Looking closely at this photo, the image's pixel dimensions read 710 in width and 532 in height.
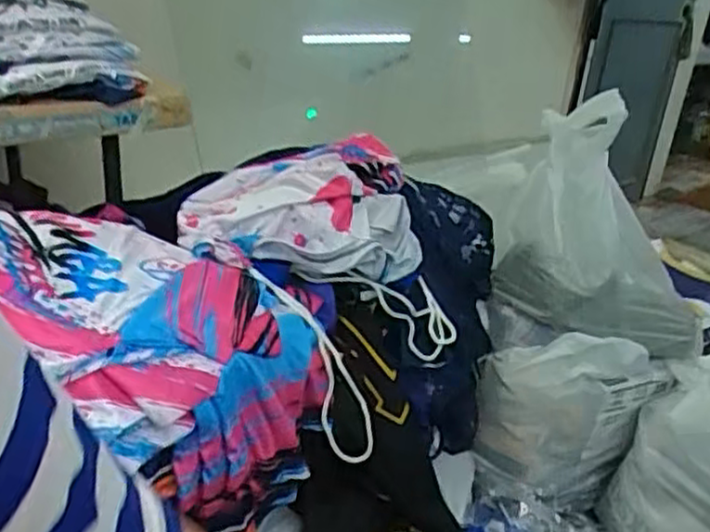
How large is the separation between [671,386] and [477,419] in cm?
38.0

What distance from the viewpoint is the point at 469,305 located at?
4.155 ft

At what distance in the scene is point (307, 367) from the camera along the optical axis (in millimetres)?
990

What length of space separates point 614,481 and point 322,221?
74.3cm

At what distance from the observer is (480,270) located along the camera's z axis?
4.202ft

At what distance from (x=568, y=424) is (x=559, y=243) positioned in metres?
0.309

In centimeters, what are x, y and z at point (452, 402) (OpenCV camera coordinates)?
(15.4, 21.6, 113.5)

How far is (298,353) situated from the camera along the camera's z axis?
98.0 centimetres

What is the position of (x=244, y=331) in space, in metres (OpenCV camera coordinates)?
(-0.133, 0.080, 0.906)

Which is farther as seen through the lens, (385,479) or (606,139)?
(606,139)

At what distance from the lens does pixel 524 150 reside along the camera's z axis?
2519 millimetres

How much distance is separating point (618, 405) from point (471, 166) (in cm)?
162.7

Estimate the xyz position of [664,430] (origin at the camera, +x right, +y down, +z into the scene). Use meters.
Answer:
(0.527, 0.281, 1.188)

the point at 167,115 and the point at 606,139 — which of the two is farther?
the point at 606,139

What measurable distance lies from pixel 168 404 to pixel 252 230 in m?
0.316

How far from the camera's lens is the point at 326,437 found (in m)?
1.030

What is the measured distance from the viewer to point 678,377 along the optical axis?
51.64 inches

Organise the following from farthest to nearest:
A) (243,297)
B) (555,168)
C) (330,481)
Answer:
(555,168)
(330,481)
(243,297)

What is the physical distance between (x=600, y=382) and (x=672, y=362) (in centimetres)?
20.9

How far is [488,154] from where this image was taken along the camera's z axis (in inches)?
103.66

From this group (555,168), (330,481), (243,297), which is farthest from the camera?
(555,168)

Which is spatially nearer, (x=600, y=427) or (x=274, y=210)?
(x=274, y=210)

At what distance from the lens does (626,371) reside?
120.6 centimetres
